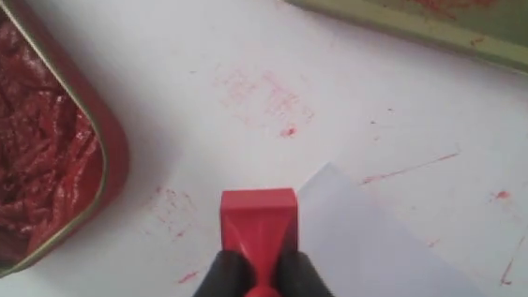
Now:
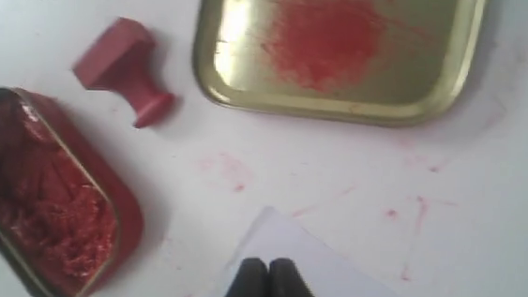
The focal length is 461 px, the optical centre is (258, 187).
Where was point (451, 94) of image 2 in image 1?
out of view
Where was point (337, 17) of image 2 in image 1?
out of view
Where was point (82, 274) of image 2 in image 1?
[24, 229]
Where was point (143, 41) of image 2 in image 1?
out of view
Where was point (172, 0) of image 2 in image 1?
out of view
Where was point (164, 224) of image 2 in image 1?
[162, 167]
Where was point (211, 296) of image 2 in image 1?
hidden
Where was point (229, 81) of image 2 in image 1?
out of view
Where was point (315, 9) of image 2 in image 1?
out of view
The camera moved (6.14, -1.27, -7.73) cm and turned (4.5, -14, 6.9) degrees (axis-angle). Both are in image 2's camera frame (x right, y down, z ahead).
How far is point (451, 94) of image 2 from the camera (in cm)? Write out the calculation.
Same point in image 1: out of view, so can't triangulate
Estimated depth ≈ 20.5 cm
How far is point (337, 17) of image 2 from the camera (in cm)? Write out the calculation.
Same point in image 1: out of view, so can't triangulate
Estimated depth ≈ 22.6 cm
